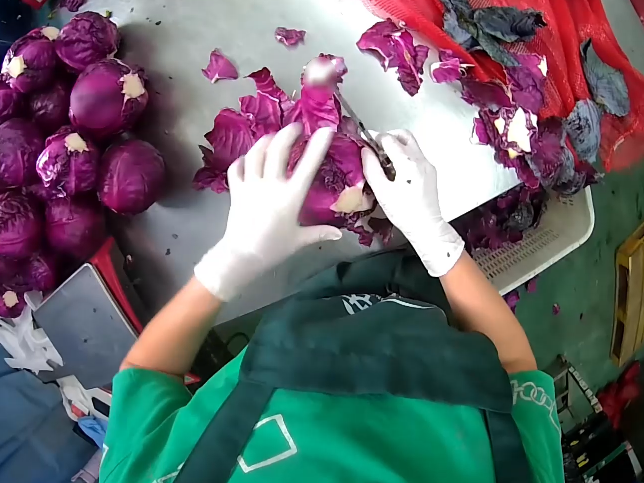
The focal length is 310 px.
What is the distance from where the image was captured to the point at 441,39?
34.3 cm

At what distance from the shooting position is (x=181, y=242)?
0.467m

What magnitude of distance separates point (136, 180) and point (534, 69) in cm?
62.1

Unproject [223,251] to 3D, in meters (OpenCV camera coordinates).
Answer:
(-0.095, 0.010, 0.286)

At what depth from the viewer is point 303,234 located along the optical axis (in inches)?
12.57

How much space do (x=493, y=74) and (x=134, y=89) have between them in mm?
521

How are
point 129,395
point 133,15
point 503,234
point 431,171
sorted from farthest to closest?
point 503,234 > point 133,15 > point 431,171 > point 129,395

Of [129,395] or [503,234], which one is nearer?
[129,395]

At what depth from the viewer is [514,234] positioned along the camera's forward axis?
0.806m

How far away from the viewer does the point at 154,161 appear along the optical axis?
37.9 centimetres

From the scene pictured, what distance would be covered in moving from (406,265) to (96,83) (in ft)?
1.661

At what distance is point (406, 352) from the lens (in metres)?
0.227

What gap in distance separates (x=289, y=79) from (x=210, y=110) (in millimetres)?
126

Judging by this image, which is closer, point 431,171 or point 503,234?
point 431,171

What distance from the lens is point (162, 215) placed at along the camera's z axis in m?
0.460

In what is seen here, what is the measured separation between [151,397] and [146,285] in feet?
1.056

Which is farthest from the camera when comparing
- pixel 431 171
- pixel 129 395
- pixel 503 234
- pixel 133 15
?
pixel 503 234

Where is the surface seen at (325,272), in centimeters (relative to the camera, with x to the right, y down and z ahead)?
(0.6, 4.5, 44.8)

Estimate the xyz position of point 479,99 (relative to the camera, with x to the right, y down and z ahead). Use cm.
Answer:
(24.0, -20.4, 37.7)

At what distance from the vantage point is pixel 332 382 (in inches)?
7.96

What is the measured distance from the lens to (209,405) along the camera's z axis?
0.188 meters

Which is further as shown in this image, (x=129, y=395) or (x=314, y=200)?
(x=314, y=200)

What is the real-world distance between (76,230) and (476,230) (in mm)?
986
